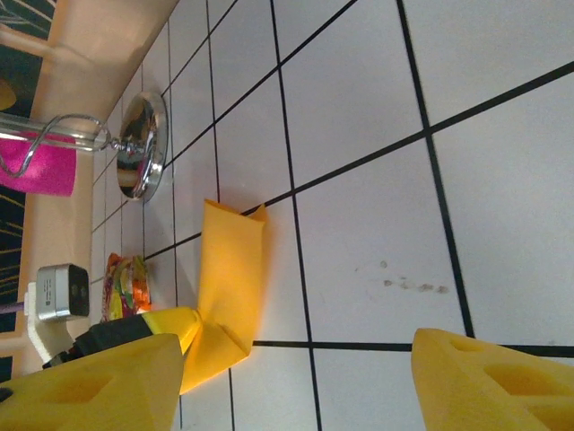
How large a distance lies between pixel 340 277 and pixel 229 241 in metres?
0.10

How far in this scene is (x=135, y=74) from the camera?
0.55 metres

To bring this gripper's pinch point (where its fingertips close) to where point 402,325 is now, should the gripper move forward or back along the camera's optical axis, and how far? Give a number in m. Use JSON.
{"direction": "forward", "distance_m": 0.081}

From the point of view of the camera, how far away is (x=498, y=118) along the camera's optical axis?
0.15 metres

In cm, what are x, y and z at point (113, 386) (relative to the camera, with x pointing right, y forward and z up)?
(-3.2, 6.5, -3.1)

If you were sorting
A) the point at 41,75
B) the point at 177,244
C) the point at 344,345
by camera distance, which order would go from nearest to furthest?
the point at 344,345
the point at 177,244
the point at 41,75

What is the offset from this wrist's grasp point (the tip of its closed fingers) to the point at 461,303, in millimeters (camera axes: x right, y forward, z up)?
(74, 60, -2)

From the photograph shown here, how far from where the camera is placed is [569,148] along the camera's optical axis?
0.13m

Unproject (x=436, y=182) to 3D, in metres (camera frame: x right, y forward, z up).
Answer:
(0.070, 0.166, 0.017)

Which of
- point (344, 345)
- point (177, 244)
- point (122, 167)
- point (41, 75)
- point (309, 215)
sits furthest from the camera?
point (41, 75)

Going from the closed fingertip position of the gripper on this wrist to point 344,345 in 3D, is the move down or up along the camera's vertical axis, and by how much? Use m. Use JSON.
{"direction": "down", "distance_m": 0.037}

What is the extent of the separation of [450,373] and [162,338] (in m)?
0.06

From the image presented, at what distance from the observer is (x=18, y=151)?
1.420ft

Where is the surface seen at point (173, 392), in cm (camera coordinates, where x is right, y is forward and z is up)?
(-2.8, 8.8, -4.3)

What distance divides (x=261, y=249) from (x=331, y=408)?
112 millimetres

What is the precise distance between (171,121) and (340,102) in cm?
27.3

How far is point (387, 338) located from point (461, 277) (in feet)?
0.17

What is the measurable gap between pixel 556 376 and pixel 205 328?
278 mm

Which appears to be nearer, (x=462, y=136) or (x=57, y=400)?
(x=57, y=400)

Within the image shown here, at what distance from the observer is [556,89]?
5.20 inches

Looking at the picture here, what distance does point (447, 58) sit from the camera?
0.544 feet

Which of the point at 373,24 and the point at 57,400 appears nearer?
the point at 57,400

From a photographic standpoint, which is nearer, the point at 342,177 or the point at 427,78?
the point at 427,78

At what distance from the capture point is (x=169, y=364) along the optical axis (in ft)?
0.28

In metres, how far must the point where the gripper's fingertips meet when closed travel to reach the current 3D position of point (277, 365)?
0.16

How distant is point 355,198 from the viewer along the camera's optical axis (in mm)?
202

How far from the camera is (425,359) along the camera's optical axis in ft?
0.27
